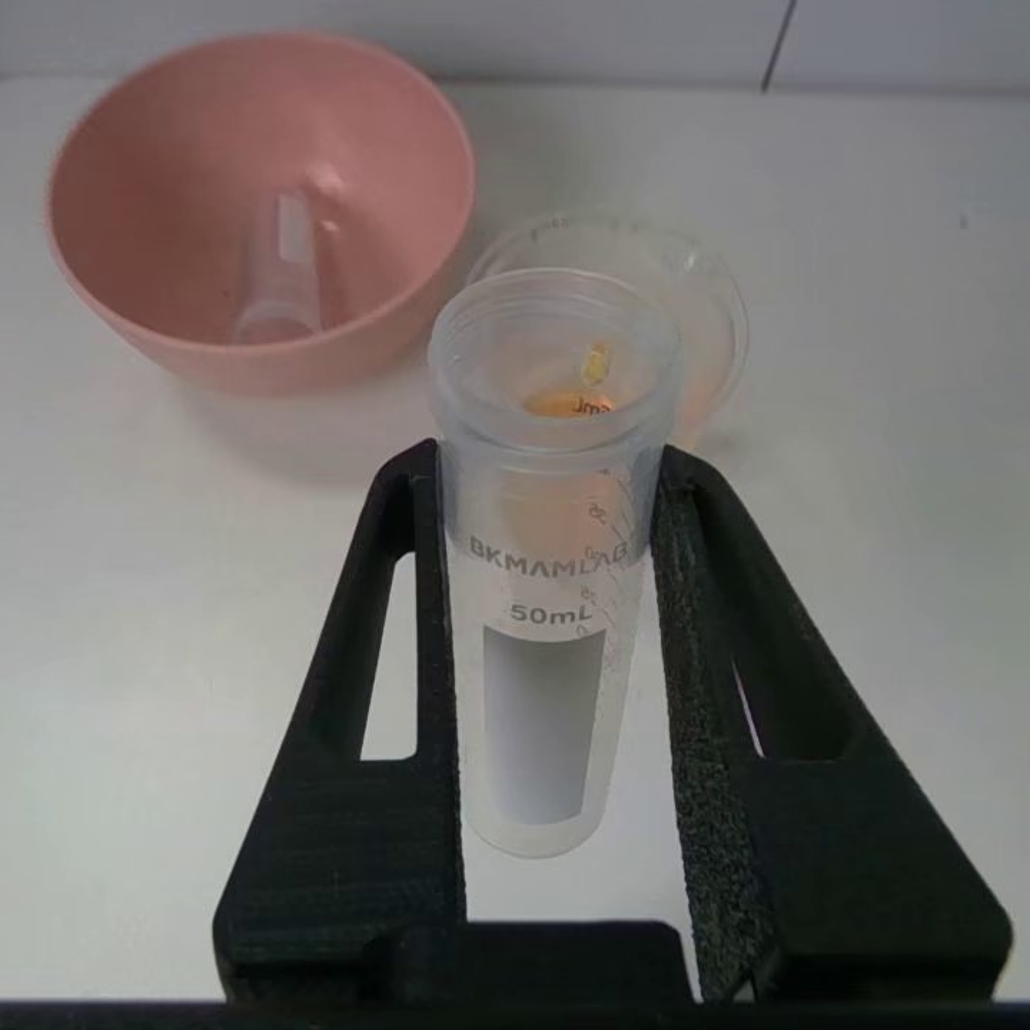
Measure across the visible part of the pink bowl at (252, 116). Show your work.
Physical size ≈ 14.7 cm
Edge pixels: (47, 213), (469, 213)
Apparent size = 469 - 47 = 422 px
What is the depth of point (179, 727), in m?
0.321
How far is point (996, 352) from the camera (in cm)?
38.1
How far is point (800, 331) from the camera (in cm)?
38.6
